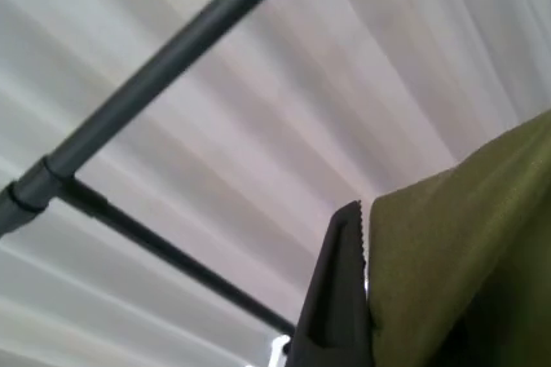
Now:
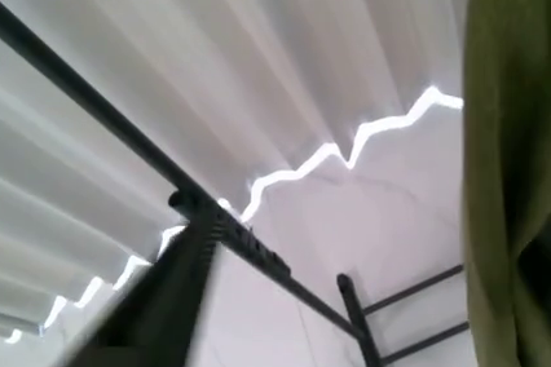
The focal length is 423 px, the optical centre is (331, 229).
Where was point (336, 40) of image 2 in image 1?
[411, 158]
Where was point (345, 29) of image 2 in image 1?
[418, 147]
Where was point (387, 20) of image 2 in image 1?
[455, 133]
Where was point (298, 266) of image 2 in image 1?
out of view
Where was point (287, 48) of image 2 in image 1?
[367, 172]
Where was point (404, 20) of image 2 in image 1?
[471, 129]
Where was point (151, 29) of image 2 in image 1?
[254, 178]
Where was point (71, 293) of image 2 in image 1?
out of view
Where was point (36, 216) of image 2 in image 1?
[169, 338]
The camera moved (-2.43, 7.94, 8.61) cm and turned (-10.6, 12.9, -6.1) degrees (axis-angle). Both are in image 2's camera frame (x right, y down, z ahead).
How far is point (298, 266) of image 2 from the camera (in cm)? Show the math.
Match in image 1: out of view, so can't triangulate
Depth by eye ≈ 127.8 cm
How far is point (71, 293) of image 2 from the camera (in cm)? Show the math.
Match in image 1: out of view, so can't triangulate
Depth by eye ≈ 150.7 cm
